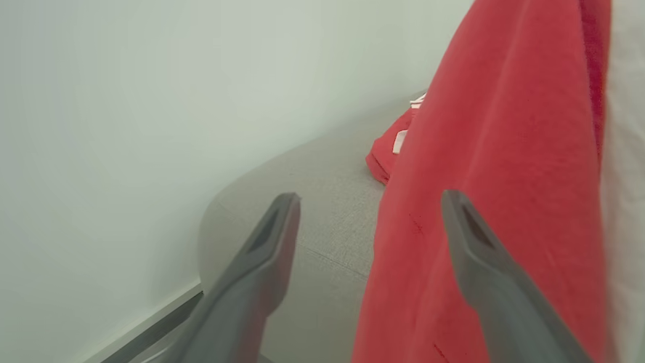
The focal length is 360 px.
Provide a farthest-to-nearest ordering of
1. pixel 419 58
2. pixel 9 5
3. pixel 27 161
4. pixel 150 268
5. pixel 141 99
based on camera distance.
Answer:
pixel 419 58 > pixel 150 268 > pixel 141 99 > pixel 27 161 > pixel 9 5

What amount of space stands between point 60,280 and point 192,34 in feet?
1.430

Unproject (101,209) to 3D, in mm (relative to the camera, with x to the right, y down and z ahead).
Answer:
(-343, 45, 602)

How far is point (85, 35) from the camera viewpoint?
50.3 centimetres

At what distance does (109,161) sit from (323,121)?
52.6cm

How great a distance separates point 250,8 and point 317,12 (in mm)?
185

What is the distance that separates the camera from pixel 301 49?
2.676 feet

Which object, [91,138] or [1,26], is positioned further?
[91,138]

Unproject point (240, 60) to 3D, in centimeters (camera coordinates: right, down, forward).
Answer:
(-15.4, -23.3, 70.3)

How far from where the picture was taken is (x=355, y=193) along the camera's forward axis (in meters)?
0.538

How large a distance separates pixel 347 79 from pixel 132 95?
22.35 inches

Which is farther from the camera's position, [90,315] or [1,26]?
[90,315]

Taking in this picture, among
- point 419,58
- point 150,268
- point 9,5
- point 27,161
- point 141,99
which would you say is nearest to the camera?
point 9,5

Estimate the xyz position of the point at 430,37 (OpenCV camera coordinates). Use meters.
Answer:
(0.424, -0.567, 1.334)

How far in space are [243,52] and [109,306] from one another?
1.699 ft

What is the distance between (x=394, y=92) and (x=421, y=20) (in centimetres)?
27.8

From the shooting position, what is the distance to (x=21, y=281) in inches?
21.46

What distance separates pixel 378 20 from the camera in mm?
1000

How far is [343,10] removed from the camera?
0.863m

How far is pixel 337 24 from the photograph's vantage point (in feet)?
2.836

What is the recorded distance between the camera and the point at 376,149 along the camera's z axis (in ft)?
1.794

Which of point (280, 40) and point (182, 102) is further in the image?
point (280, 40)

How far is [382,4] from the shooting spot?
0.980 metres
